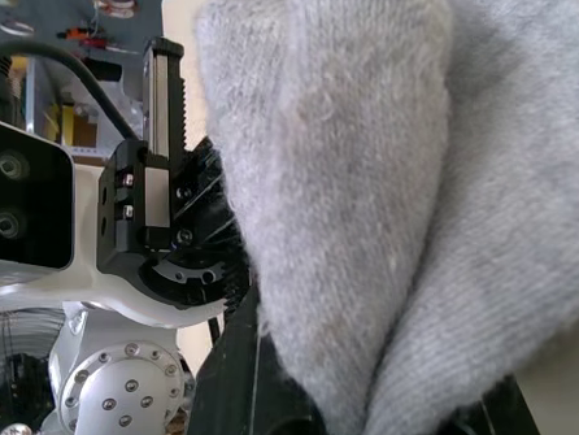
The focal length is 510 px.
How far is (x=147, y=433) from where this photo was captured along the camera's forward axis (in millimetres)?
261

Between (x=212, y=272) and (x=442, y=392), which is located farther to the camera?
(x=212, y=272)

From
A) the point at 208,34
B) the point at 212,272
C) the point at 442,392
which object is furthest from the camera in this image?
the point at 212,272

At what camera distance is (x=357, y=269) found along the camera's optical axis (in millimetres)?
59

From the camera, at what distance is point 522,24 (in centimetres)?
7.6

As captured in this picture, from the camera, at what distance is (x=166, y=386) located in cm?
26.3

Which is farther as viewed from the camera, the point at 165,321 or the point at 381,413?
the point at 165,321

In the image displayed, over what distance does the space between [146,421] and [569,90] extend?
25.2 cm

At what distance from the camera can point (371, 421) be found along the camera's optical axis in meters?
0.061

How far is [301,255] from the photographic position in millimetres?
61

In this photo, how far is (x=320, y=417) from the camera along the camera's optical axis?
6.0cm

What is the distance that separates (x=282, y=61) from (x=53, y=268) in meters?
0.120

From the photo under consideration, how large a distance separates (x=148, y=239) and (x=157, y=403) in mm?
135

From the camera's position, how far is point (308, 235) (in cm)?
6.0

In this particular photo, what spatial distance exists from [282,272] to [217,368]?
0.57 inches

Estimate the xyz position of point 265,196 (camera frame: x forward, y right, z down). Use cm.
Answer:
(6.4, -0.3, -0.3)

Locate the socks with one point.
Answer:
[413, 172]

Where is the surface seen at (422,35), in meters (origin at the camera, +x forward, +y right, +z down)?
(0.064, 0.017, -0.023)
